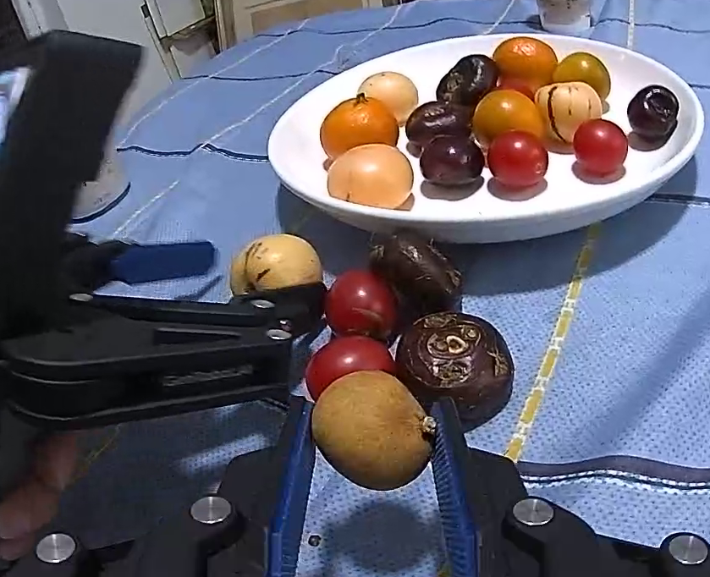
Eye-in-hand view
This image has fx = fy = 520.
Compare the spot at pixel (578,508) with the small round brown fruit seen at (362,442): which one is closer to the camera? The small round brown fruit seen at (362,442).
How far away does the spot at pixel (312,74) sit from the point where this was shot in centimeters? 50.1cm.
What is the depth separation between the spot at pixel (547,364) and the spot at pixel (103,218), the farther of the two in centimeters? 20.3cm.
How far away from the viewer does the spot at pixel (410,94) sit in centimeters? 32.8cm.
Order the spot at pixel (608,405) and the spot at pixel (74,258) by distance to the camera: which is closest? The spot at pixel (608,405).
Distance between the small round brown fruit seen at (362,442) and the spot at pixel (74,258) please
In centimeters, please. 14.6cm.
